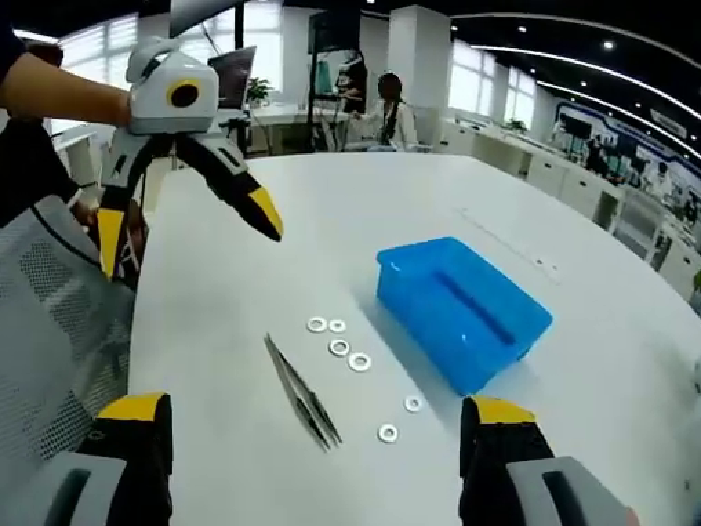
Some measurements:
distance from the tweezers at pixel [301, 394] to point [398, 181] is roughly fifty-nine centimetres
The estimated depth of the tweezers at pixel [301, 394] from the camera is twenty-two centimetres.
The distance from the camera to point [170, 178] exceeds that to point [380, 427] by forty-three centimetres.
Comparing point [370, 452] with point [433, 354], the nearer to the camera is point [370, 452].
From the viewpoint of this photo, point [294, 269] is thirty-six centimetres away.
Point [82, 264] is at a depth of twenty-one centimetres.
The camera is separated from point [398, 181] by sixty-nine centimetres.
